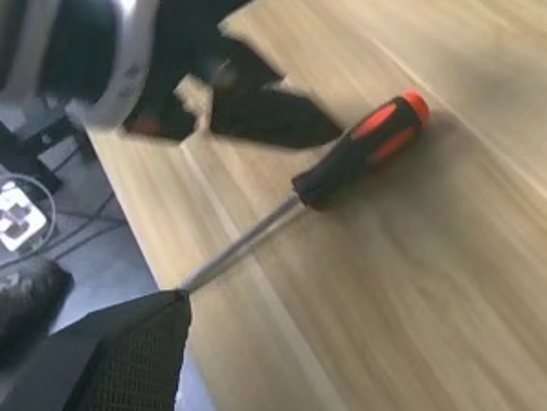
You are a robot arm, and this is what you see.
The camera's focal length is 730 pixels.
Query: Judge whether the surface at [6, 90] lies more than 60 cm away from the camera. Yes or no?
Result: no
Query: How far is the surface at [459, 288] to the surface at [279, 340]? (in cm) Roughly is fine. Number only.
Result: 9
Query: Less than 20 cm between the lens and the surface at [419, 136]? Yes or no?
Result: no
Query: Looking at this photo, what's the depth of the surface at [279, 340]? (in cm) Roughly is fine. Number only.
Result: 37
